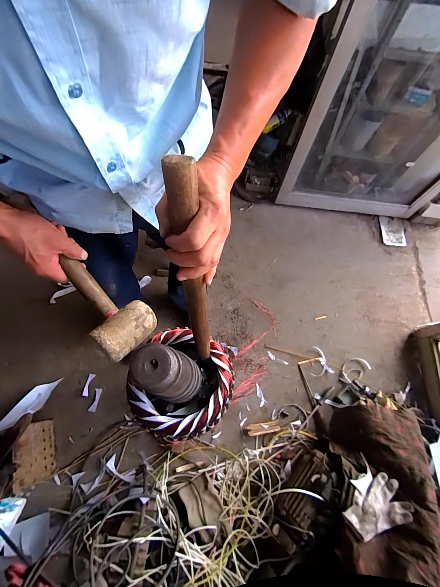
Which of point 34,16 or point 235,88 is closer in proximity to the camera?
point 34,16

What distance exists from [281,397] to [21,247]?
1.061 m

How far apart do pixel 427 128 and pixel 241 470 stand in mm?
1764

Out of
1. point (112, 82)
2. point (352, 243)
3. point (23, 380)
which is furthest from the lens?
point (352, 243)

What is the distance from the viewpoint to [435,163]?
1.309 meters

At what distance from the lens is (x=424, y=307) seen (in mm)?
1291

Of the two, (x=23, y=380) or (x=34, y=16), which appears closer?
(x=34, y=16)

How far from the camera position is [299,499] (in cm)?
83.2

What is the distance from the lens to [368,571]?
2.168ft

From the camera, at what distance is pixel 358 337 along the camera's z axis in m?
1.209

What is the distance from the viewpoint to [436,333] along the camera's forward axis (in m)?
1.095

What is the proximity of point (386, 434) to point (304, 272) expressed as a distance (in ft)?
2.519

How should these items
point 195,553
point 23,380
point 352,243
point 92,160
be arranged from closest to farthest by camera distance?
point 92,160 → point 195,553 → point 23,380 → point 352,243

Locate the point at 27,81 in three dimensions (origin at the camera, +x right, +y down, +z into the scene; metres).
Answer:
(-0.141, -0.154, 0.185)

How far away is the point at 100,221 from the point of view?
0.453m

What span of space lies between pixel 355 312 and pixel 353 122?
34.70 inches

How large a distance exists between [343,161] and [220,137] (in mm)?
1351

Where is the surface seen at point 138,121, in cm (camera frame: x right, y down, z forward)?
(-8.7, -18.5, 27.4)

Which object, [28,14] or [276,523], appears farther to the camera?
[276,523]

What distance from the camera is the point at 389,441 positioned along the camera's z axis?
826 mm

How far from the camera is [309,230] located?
145.8 centimetres

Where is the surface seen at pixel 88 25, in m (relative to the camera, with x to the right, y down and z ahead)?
(-0.084, -0.171, 0.163)

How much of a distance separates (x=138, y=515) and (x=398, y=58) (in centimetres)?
196.1
